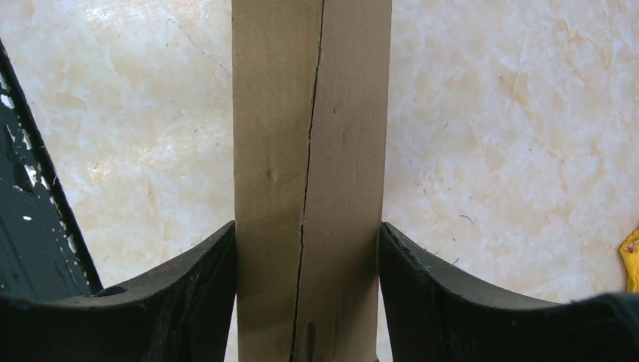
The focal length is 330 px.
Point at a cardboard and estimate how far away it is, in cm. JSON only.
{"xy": [311, 44], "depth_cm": 11.1}
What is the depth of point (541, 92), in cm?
36.0
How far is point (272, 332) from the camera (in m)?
0.116
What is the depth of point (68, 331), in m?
0.046
